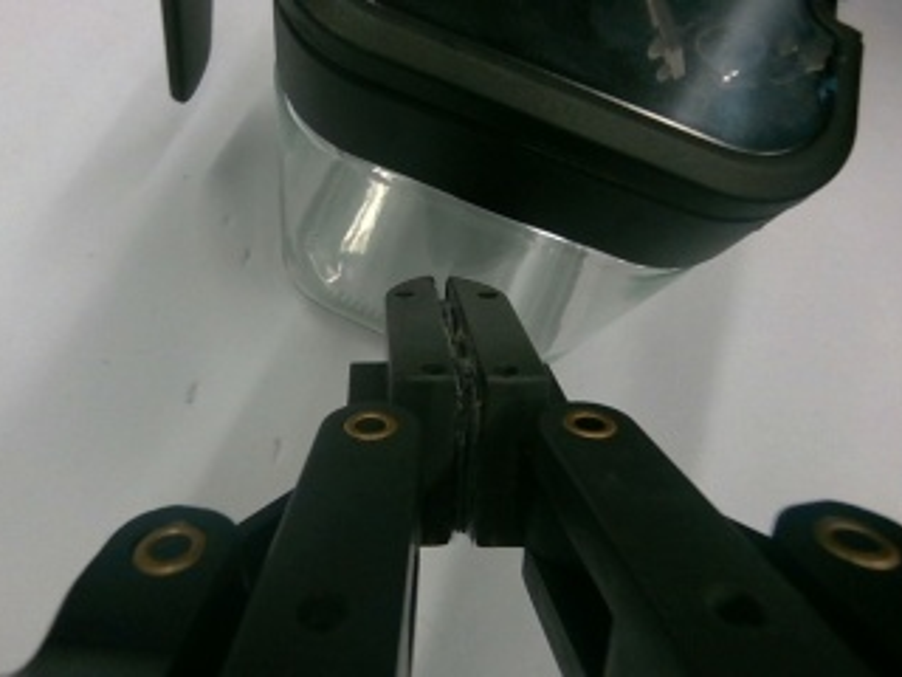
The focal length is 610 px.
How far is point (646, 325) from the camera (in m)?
0.160
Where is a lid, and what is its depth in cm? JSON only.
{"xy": [635, 122], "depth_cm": 7.2}
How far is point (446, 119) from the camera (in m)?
0.072
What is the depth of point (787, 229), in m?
0.176
